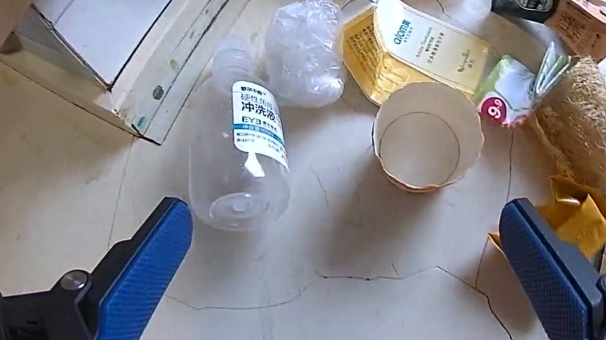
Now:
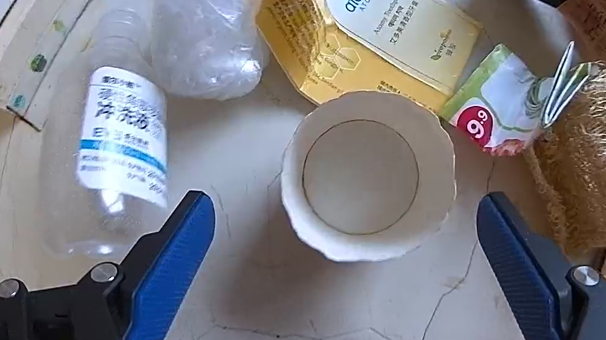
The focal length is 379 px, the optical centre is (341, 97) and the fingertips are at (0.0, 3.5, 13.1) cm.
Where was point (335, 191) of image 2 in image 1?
[403, 163]
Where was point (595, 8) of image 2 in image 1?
[573, 18]
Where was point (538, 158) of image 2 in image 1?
[543, 129]
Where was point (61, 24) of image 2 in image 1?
[175, 63]
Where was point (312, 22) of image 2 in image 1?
[375, 50]
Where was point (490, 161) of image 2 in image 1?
[509, 136]
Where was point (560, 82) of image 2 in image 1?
[545, 69]
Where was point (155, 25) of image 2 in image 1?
[264, 57]
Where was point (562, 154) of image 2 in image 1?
[561, 124]
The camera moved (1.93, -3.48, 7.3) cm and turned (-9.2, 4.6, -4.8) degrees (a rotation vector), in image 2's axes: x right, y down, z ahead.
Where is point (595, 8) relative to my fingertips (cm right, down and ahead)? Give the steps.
Same point in image 1: (573, 18)
Lens distortion: noticeable, but triangulation still works here
Corrected for the turn = (573, 18) rotated by (9.2, -4.6, 4.8) degrees = (550, -24)
Disparity in x = 550 - 595 = -45 px
Pixels from centre = 550 - 341 = 209 px
Depth = (focal length × move right - pixels from centre × move ahead) / disparity = (379 × 1.93 - 209 × 7.3) / (-45) = (731.47 - 1525.7) / (-45) = -794.23 / (-45) = 17.6 cm
Right of the camera ≈ 14.5 cm
Down from the camera ≈ -5.0 cm
From the fingertips = (right, down, depth) - fingertips = (14.5, -5.0, 17.6) - (0.0, 3.5, 13.1) = (14.5, -8.5, 4.5) cm
Between the fingers? no
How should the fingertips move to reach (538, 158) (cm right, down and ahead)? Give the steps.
Same point in image 1: (543, 129)
Lens distortion: noticeable, but triangulation still works here
Corrected for the turn = (543, 129) rotated by (9.2, -4.6, 4.8) degrees = (504, 83)
Disparity in y = 83 - 158 = -75 px
Pixels from centre = 83 - 97 = -14 px
Depth = (focal length × move down - pixels from centre × move ahead) / disparity = (379 × (-3.48) - (-14) × 7.3) / (-75) = (-1318.92 - (-102.2)) / (-75) = -1216.72 / (-75) = 16.2 cm
Right of the camera ≈ 9.4 cm
Down from the camera ≈ 2.9 cm
From the fingertips = (right, down, depth) - fingertips = (9.4, 2.9, 16.2) - (0.0, 3.5, 13.1) = (9.4, -0.6, 3.1) cm
Between the fingers? no
